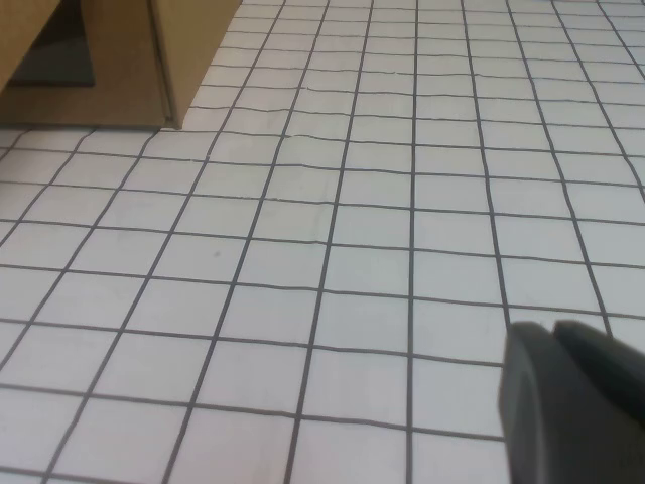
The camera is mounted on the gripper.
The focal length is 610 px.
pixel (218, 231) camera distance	366mm.
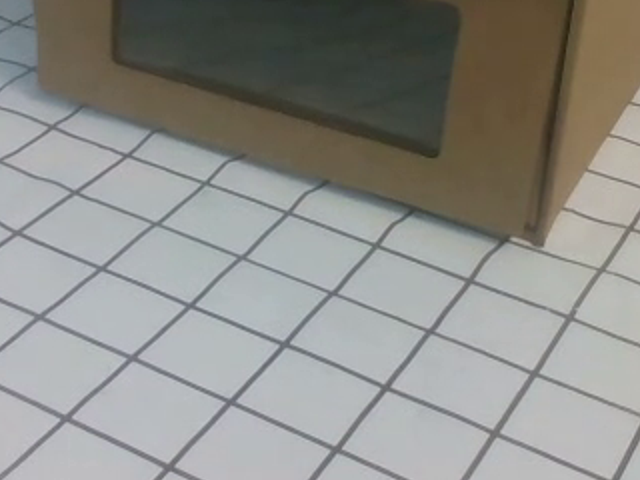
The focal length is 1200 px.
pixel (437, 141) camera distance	552mm.
